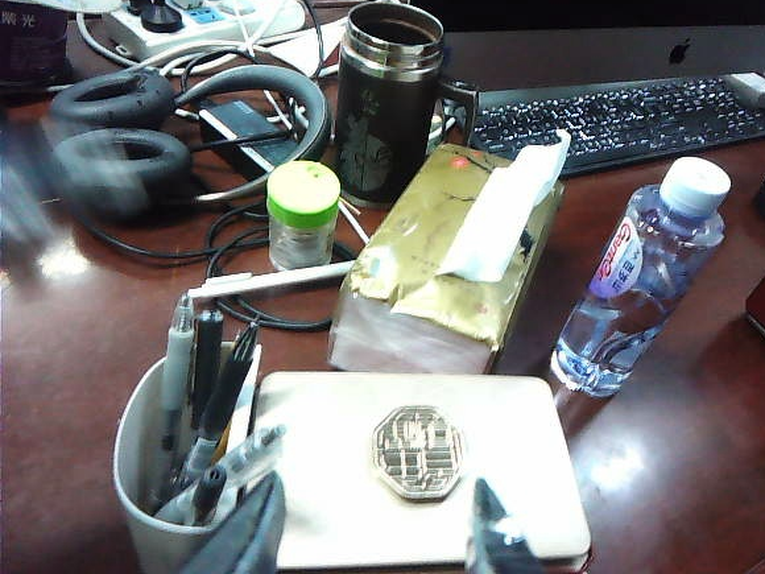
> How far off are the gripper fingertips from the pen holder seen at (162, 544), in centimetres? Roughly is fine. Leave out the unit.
19
